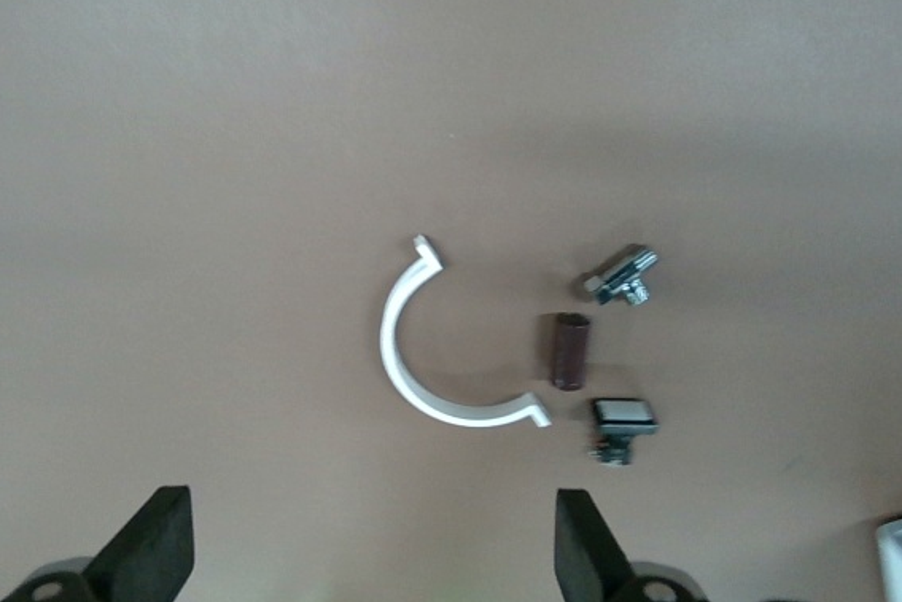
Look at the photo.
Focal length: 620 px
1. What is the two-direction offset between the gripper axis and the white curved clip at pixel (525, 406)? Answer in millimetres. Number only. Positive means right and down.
[109, 72]
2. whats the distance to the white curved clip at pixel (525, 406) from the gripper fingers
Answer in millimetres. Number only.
393
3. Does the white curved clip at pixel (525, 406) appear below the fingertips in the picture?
no
